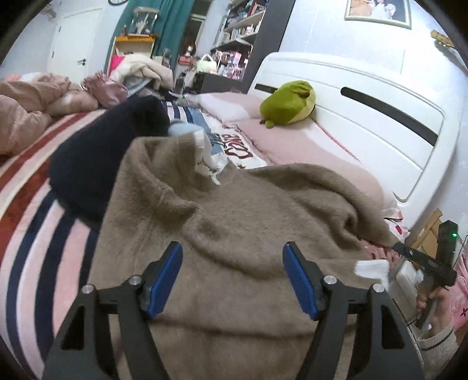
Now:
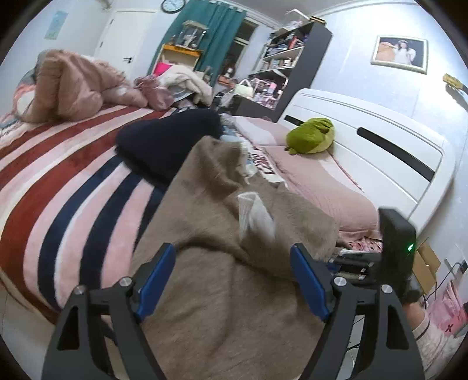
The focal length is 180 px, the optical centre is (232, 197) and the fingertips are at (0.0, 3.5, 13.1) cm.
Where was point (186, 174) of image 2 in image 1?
[119, 205]
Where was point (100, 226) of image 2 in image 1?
[41, 301]
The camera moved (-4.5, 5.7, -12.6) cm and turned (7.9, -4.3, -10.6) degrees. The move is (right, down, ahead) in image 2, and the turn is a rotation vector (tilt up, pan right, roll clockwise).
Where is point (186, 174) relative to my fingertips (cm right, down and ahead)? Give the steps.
Match in image 1: (119, 205)
Lens distortion: too large to triangulate
Depth by eye: about 32.5 cm
Right of the camera: about -8.5 cm
Down from the camera: about -4.4 cm
Offset = (right, down, depth) - fingertips = (-8.5, -4.4, 32.5) - (0.0, 3.5, 13.1) = (-8.5, -7.9, 19.4) cm
Would the fingertips close on that exact spot? no
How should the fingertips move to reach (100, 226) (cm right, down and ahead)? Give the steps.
Match in image 1: (41, 301)
Lens distortion: too large to triangulate
Depth by eye: about 20.0 cm
Right of the camera: about -18.7 cm
Down from the camera: about 4.2 cm
Offset = (right, down, depth) - fingertips = (-18.7, 4.2, 20.0) - (0.0, 3.5, 13.1) = (-18.7, 0.7, 6.9) cm
Would the fingertips close on that exact spot? no
